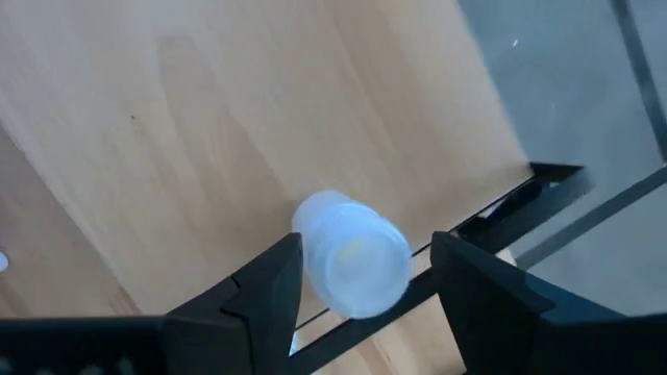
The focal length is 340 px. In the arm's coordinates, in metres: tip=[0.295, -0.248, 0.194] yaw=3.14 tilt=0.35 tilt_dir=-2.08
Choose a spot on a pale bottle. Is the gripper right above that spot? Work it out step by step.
Pale bottle: at (351, 253)
Where the gripper would land: (372, 245)
Gap right in the picture ≈ -0.009 m
Gap up in the picture ≈ 0.000 m
Picture right, in the arm's axes = (cos(yaw), sin(yaw)) = (cos(3.14), sin(3.14)) = (-1.000, 0.002)
Picture up, in the arm's axes = (-sin(yaw), cos(yaw)) = (-0.002, -1.000)
Move = gap right * picture right + gap up * picture up = -0.009 * (-1.000, 0.002) + 0.000 * (-0.002, -1.000) = (0.009, 0.000) m
New position = tip + move = (0.295, -0.248) + (0.009, 0.000) = (0.304, -0.248) m
Length of the move = sqrt(0.009^2 + 0.000^2) = 0.009 m
Lined up (within 0.02 m)? 0.009 < 0.02, so yes
